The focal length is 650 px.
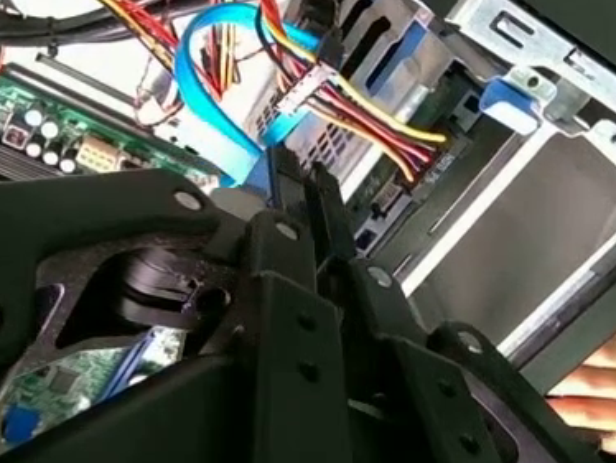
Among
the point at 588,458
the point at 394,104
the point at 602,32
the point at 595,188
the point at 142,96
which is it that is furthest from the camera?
the point at 142,96

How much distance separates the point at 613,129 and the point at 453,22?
69mm

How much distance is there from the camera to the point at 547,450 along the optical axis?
105 millimetres

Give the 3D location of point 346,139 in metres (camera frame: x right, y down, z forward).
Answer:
(0.013, -0.032, 0.232)

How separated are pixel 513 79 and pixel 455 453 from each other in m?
0.131

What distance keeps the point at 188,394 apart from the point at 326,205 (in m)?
0.076

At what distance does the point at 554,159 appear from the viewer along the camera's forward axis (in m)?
0.282

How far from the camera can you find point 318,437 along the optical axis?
7.5 cm

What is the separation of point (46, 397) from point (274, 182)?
34.7 centimetres

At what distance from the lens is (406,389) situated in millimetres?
95

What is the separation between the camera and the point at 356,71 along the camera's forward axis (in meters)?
0.246

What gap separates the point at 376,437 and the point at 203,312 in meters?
0.039

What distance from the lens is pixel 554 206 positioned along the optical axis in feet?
0.889

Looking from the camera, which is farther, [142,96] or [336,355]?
[142,96]

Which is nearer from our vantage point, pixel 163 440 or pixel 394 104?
pixel 163 440

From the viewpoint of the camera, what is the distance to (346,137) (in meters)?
0.233

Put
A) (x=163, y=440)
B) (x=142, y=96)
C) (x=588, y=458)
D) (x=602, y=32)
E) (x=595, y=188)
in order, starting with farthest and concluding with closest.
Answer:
(x=142, y=96), (x=595, y=188), (x=602, y=32), (x=588, y=458), (x=163, y=440)

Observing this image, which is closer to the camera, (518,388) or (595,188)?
(518,388)

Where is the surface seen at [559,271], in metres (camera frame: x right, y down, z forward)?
(0.093, 0.015, 0.251)

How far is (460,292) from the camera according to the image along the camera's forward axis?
0.305 metres

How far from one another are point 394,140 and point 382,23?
2.84 inches

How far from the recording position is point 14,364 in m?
0.068

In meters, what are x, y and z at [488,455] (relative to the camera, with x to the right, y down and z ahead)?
(0.024, 0.030, 0.088)
